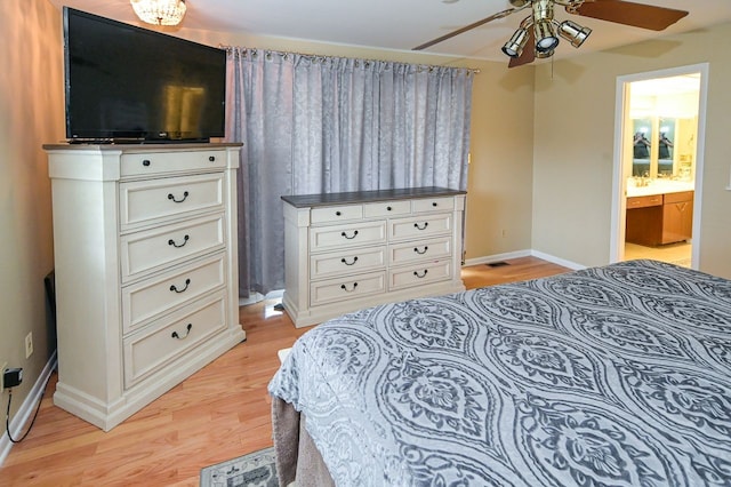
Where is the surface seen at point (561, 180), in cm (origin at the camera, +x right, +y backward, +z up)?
(214, -518, 69)

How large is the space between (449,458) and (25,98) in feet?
8.64

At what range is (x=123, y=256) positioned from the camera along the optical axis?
2299 mm

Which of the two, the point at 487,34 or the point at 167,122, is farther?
the point at 487,34

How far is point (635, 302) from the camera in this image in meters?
1.81

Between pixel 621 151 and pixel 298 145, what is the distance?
3025mm

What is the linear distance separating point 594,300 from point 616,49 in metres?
3.58

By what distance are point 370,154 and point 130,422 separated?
9.41 ft

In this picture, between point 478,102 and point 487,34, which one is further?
point 478,102

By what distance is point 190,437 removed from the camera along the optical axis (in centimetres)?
221

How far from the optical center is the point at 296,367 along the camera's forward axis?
1.58 meters

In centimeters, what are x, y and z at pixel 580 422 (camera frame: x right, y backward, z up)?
(47, -104, -39)

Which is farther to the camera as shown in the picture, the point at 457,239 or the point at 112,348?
the point at 457,239

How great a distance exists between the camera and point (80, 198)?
2229mm

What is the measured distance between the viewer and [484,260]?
17.6 feet

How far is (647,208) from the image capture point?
604 cm

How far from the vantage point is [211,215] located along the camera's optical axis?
9.48 feet

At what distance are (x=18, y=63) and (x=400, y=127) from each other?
2.94 m

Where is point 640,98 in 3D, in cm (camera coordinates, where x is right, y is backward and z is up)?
(368, -636, 194)

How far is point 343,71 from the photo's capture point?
4082 millimetres

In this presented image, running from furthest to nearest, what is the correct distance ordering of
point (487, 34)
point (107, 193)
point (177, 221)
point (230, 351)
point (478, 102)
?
point (478, 102) → point (487, 34) → point (230, 351) → point (177, 221) → point (107, 193)

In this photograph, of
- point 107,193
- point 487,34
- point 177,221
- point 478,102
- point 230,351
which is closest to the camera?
point 107,193

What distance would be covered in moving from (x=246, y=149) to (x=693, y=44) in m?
3.69
